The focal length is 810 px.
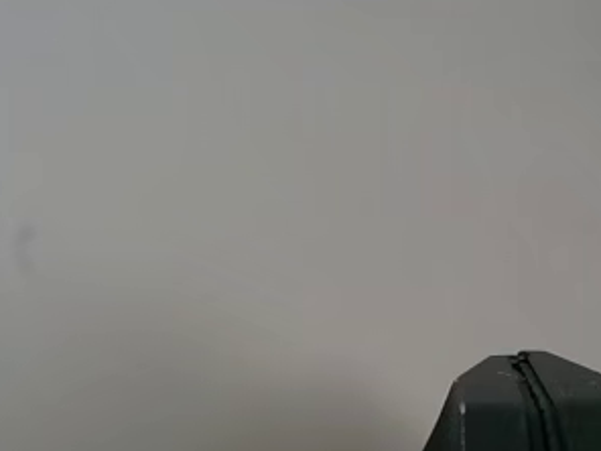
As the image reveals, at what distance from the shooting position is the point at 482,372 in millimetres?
80

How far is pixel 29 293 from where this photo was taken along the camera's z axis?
18.6cm

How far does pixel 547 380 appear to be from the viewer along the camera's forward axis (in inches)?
2.97

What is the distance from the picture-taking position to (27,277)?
0.190 meters

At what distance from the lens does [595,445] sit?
0.211 ft

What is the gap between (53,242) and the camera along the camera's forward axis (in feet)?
0.655
